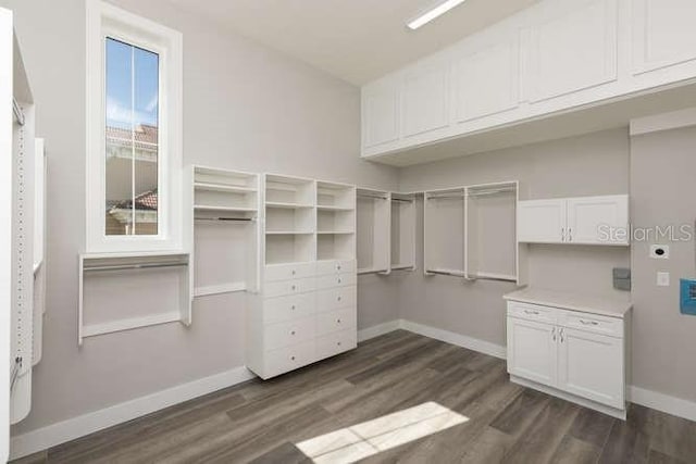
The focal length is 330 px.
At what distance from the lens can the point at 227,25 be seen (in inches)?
115

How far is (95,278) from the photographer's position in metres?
2.37

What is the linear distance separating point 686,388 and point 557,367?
0.87 metres

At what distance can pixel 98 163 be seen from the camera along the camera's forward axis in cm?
237

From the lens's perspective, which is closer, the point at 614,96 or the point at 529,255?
the point at 614,96

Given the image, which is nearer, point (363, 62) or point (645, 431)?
point (645, 431)

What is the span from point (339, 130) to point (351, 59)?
0.79 metres

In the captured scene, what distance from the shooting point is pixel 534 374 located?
2.88m

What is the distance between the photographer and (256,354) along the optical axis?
299cm

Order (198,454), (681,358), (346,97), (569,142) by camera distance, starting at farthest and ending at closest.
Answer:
(346,97)
(569,142)
(681,358)
(198,454)

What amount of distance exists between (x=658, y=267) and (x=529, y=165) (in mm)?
1420

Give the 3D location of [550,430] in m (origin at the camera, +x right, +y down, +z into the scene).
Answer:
(1.45, 1.42, 2.35)

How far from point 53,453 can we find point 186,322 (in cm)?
106

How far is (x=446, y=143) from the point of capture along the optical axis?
3.43 metres

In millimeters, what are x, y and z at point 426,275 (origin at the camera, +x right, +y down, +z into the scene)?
(1053, 581, 4387)

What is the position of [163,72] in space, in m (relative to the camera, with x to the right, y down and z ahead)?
(-1.53, -1.33, 2.73)

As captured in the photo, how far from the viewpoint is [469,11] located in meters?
2.72

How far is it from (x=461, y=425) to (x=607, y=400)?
1.13 meters

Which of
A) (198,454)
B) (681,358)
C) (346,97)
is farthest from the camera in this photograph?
(346,97)

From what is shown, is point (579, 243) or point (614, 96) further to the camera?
point (579, 243)

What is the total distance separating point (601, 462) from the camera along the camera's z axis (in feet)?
6.68

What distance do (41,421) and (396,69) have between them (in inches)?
169

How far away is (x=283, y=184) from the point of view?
3416 mm
